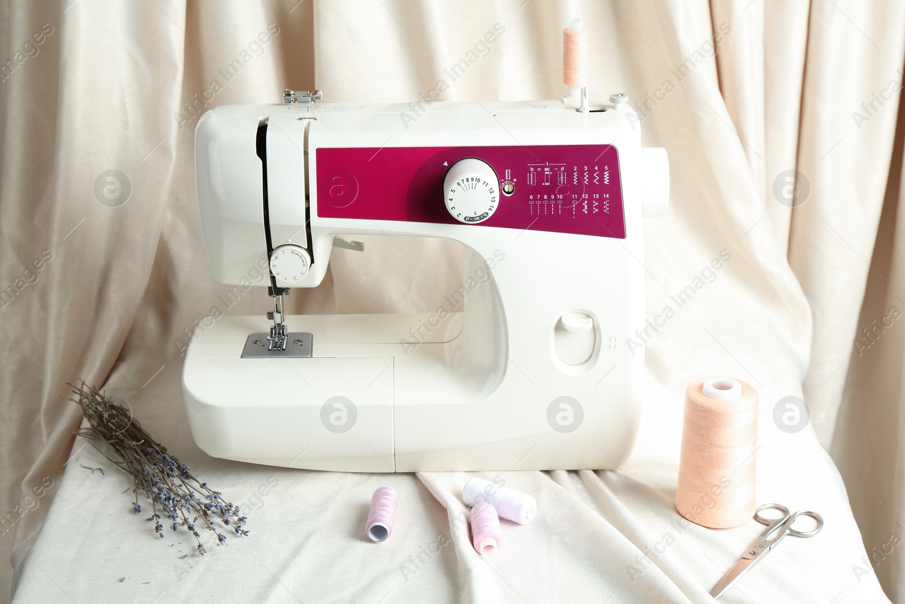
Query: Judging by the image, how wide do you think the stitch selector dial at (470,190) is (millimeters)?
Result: 50 mm
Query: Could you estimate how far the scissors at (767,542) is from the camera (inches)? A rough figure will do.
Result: 36 in
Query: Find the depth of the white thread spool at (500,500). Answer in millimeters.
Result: 942 mm
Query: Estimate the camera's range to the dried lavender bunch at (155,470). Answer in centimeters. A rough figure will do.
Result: 98 cm
